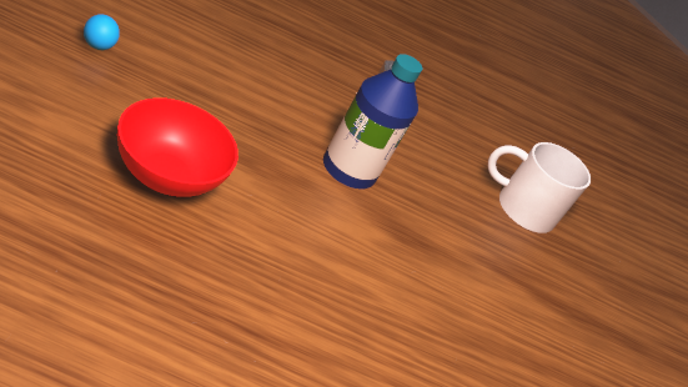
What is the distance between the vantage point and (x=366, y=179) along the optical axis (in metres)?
1.054

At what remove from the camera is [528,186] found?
1.115 meters

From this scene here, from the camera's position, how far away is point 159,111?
0.964 metres

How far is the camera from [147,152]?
37.60 inches

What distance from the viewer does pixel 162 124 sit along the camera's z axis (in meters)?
0.971

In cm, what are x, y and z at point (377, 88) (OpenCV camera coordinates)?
(3.5, -11.2, 99.5)

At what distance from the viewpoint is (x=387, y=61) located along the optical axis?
4.087 ft

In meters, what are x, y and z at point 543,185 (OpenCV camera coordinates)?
(0.231, -0.009, 1.102)

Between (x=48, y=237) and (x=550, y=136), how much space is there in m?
0.747

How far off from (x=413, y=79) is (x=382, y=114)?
4.9 cm

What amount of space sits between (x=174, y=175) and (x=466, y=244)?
344 mm

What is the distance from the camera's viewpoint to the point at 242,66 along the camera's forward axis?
1.140 meters

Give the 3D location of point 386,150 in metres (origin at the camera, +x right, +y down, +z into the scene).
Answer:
(0.046, -0.047, 1.029)

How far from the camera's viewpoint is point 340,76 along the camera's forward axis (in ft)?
3.978

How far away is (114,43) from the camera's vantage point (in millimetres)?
1038

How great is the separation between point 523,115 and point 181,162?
0.562 m
